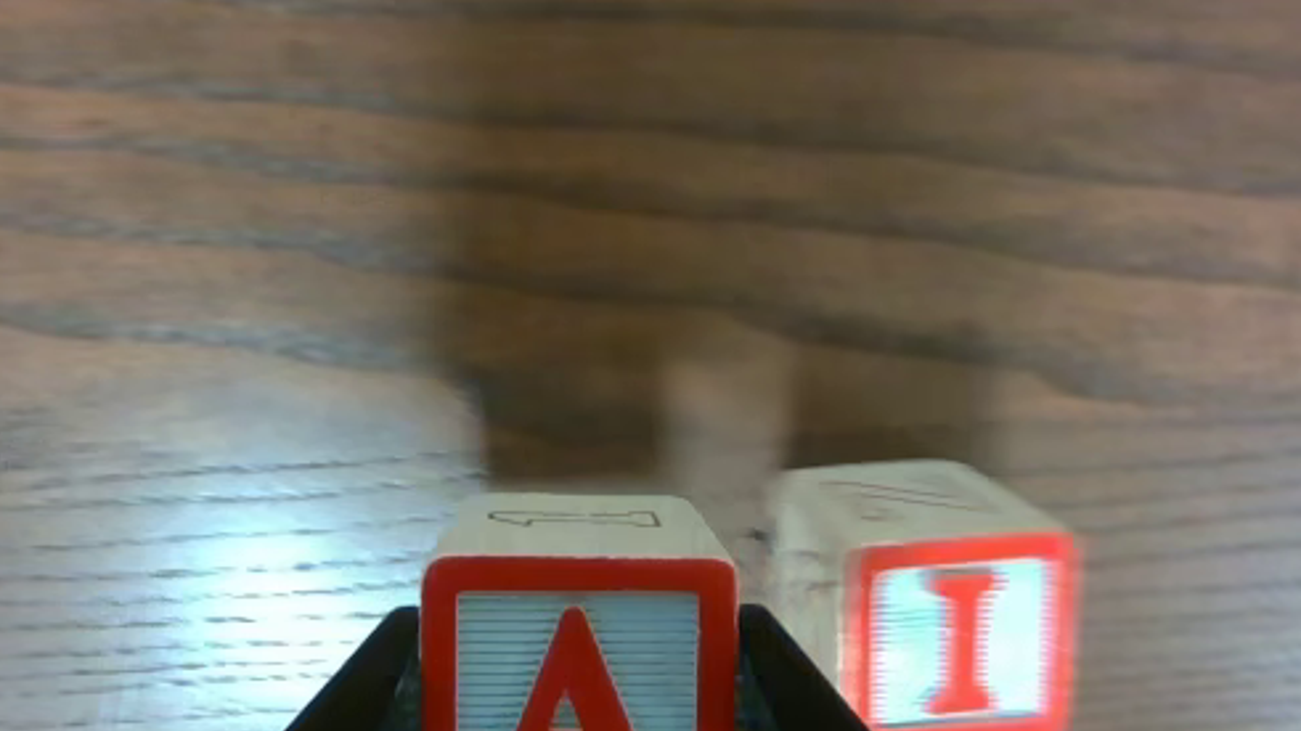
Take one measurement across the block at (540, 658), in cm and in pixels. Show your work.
Actual size ≈ 2.9 cm
Endpoints: (422, 658), (735, 658)
Apparent size = 735 − 422 = 313 px
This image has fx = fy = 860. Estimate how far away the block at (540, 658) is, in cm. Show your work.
Depth = focal length × actual size ÷ apparent size = 860 × 2.9 ÷ 313 = 8.0 cm
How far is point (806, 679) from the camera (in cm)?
7.5
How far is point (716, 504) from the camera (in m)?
0.136
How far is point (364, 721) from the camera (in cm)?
6.8
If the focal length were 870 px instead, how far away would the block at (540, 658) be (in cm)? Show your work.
Depth = focal length × actual size ÷ apparent size = 870 × 2.9 ÷ 313 = 8.1 cm
